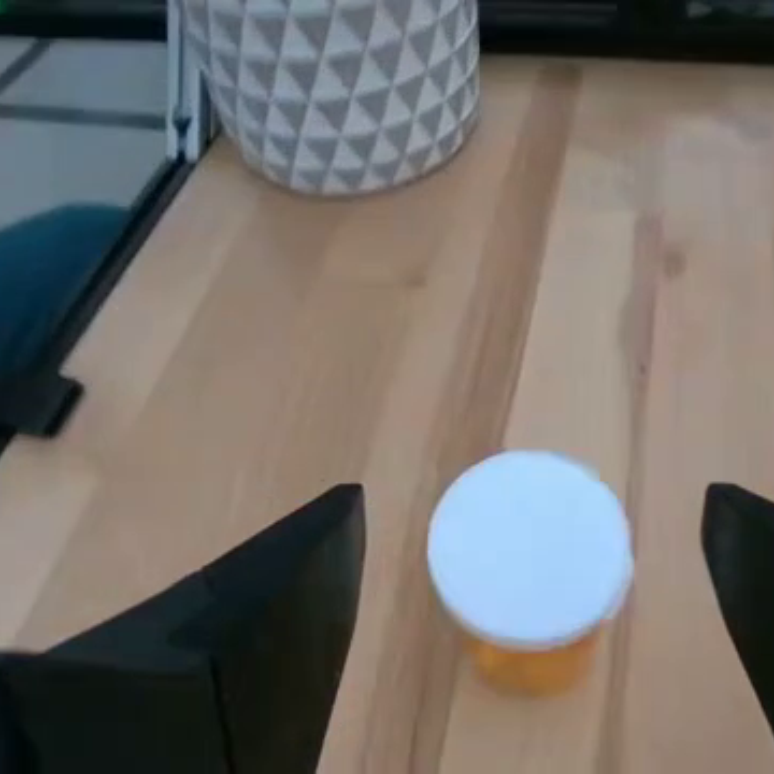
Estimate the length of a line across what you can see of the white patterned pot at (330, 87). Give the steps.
Actual size ≈ 11.9 cm
Edges: (211, 97), (478, 97)
Size in the image = 478 − 211 = 267 px
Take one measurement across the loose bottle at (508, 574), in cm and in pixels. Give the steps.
Actual size ≈ 4.3 cm
Edges: (428, 574), (633, 574)
Size in the image = 633 − 428 = 205 px
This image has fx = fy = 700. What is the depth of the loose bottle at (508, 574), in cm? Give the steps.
Depth = focal length × actual size ÷ size in the image = 700 × 4.3 ÷ 205 = 14.7 cm
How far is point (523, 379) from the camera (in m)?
0.258
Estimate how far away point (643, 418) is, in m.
0.244
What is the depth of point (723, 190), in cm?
31.0
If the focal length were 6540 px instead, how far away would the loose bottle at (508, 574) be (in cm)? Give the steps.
Depth = focal length × actual size ÷ size in the image = 6540 × 4.3 ÷ 205 = 137.2 cm
